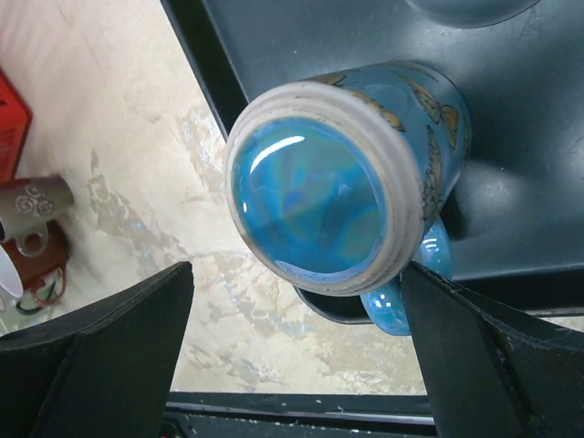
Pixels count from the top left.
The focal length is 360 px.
Must the jaws be moved left so they line up with the blue mug at pixel 345,160? Write 1 for yes and 0 for no.
0
Camera distance of the blue mug at pixel 345,160?
It's 11.6 centimeters away.
